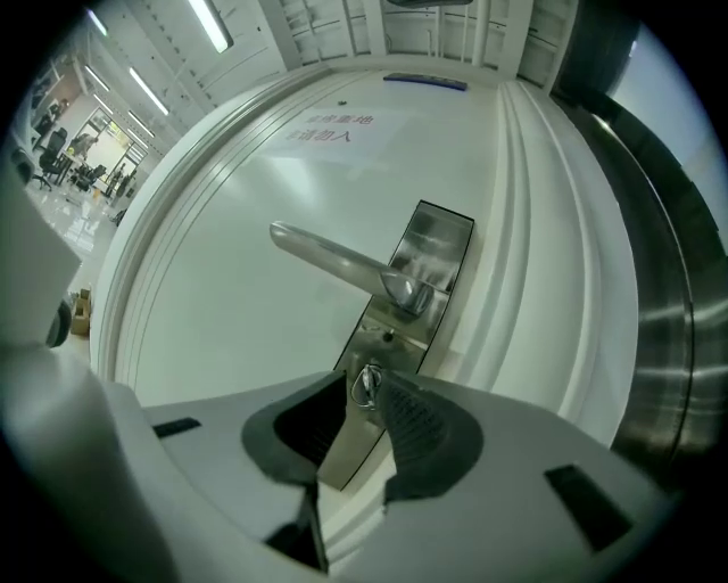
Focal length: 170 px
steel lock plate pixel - (424,273)
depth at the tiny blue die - no tiny blue die visible
